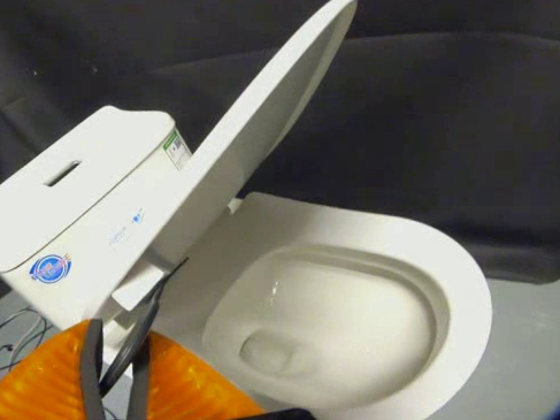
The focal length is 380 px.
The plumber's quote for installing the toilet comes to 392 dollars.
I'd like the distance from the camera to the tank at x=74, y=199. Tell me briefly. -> 41.5 centimeters or so.
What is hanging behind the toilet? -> Black cloth
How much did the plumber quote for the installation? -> The plumber quoted 392 dollars.
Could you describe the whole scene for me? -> A white toilet stands on a grey floor in front of black fabric, with its lid tilted up and the bowl open. The tank has a few stickers on it, and orange ribbed gripper fingers reach in from the bottom left. Some thin cables lie on the floor at the left edge.
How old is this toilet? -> The photo can't show how old the toilet is.
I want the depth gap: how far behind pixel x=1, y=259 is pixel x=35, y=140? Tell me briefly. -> Looks like 61.7 centimeters.
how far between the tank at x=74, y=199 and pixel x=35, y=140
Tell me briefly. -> Around 76.3 centimeters.
